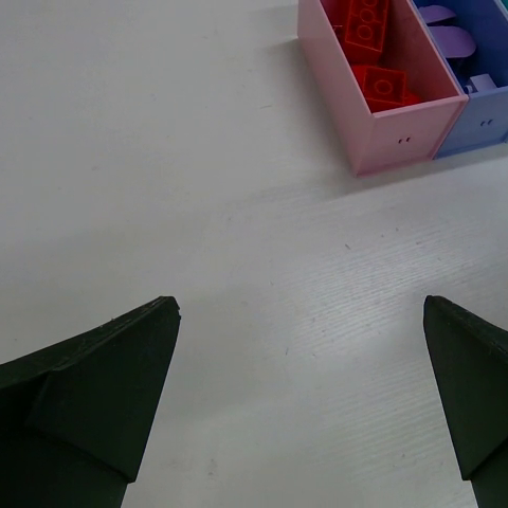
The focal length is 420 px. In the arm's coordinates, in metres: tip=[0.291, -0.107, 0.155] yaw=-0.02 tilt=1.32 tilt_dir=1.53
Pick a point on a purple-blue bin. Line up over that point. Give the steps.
Purple-blue bin: pixel (495, 111)
Where the gripper would land: (288, 372)
Offset right in the picture ≈ 0.155 m
Offset up in the picture ≈ 0.189 m
Picture right, in the arm's axes = (cos(yaw), sin(yaw)) = (cos(-0.02), sin(-0.02)) = (1.000, -0.020)
Picture up, in the arm's axes = (-sin(yaw), cos(yaw)) = (0.020, 1.000)
Move = offset right × picture right + offset up × picture up = 0.155 × (1.000, -0.020) + 0.189 × (0.020, 1.000) = (0.159, 0.186) m
Goal = tip + move = (0.291, -0.107) + (0.159, 0.186) = (0.450, 0.079) m
Distance to move = √(0.159² + 0.186²) = 0.245 m
Already lined up (within 0.02 m)? 0.245 ≥ 0.02, so no
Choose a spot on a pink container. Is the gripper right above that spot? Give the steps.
Pink container: pixel (394, 138)
Where the gripper would land: (288, 372)
Offset right in the picture ≈ 0.075 m
Offset up in the picture ≈ 0.164 m
Picture right, in the arm's axes = (cos(yaw), sin(yaw)) = (cos(-0.02), sin(-0.02)) = (1.000, -0.020)
Picture up, in the arm's axes = (-sin(yaw), cos(yaw)) = (0.020, 1.000)
Move = offset right × picture right + offset up × picture up = 0.075 × (1.000, -0.020) + 0.164 × (0.020, 1.000) = (0.078, 0.163) m
Goal = tip + move = (0.291, -0.107) + (0.078, 0.163) = (0.369, 0.056) m
Distance to move = √(0.078² + 0.163²) = 0.181 m
Lined up (within 0.02 m)? 0.181 ≥ 0.02, so no
